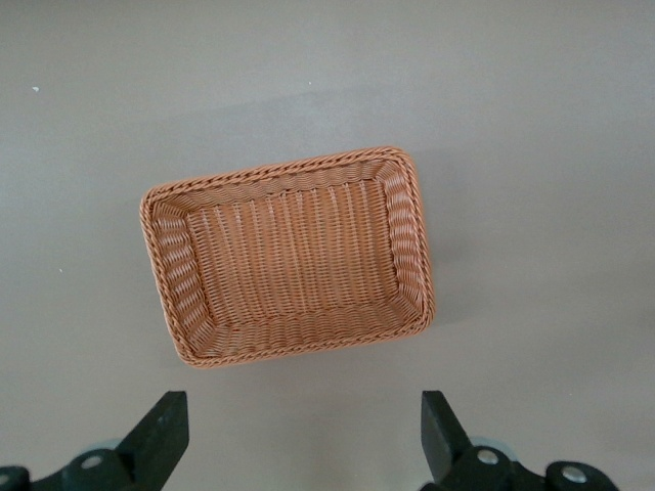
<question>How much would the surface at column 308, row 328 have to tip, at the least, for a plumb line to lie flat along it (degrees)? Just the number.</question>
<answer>23</answer>
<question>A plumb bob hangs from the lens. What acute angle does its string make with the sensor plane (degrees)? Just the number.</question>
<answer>82</answer>
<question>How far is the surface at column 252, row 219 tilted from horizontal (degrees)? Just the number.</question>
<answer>0</answer>
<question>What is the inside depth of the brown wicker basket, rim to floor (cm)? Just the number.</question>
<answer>5.9</answer>
